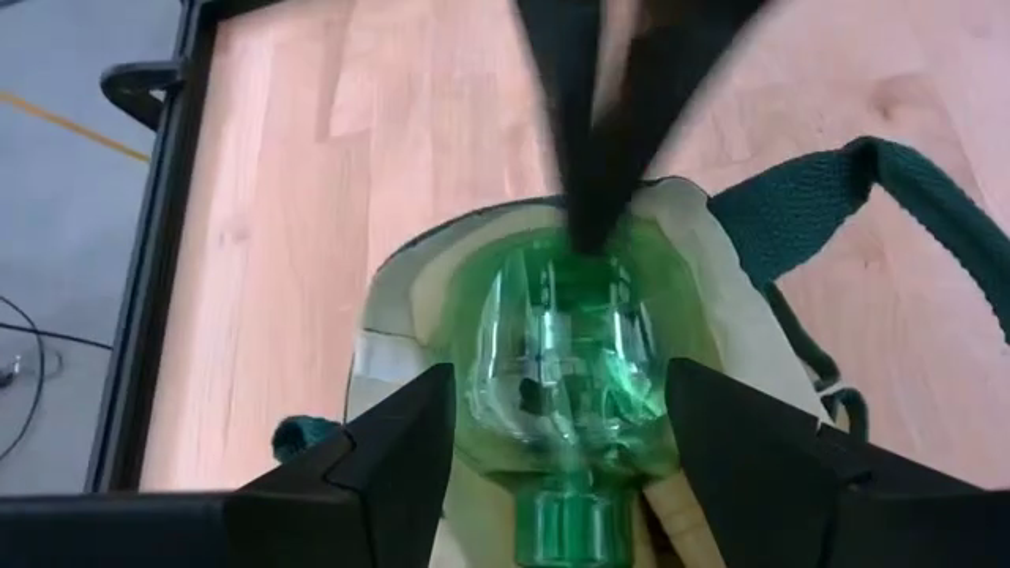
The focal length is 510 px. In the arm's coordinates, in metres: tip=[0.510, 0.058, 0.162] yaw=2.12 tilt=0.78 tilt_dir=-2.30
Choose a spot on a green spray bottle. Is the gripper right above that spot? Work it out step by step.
Green spray bottle: at (562, 371)
Where the gripper would land: (564, 386)
Error right in the picture ≈ 0.000 m
Error up in the picture ≈ 0.004 m
Picture right, in the arm's axes = (cos(yaw), sin(yaw)) = (cos(2.12), sin(2.12)) = (-0.522, 0.853)
Picture up, in the arm's axes = (-sin(yaw), cos(yaw)) = (-0.853, -0.522)
Move = error right · picture right + error up · picture up = 0.000 · (-0.522, 0.853) + 0.004 · (-0.853, -0.522) = (-0.003, -0.002) m
New position = tip + move = (0.510, 0.058) + (-0.003, -0.002) = (0.507, 0.056) m
Distance to move = √((-0.003)² + (-0.002)²) = 0.004 m
Lined up (within 0.02 m)? 0.004 < 0.02, so yes
